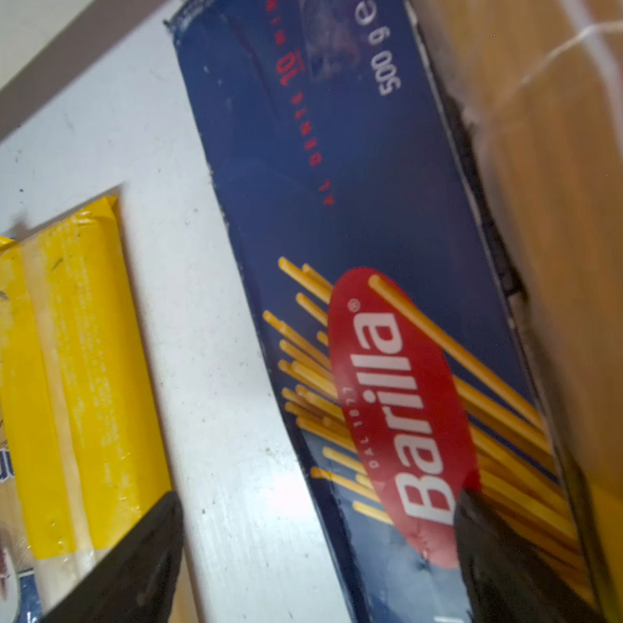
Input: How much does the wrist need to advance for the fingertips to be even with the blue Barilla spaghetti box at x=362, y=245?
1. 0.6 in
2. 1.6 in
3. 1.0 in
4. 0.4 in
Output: 3. 1.0 in
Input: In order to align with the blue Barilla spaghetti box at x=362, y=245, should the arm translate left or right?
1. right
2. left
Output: 1. right
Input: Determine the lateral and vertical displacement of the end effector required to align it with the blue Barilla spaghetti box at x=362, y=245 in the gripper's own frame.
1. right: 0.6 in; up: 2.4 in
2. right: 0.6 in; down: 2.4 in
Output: 1. right: 0.6 in; up: 2.4 in
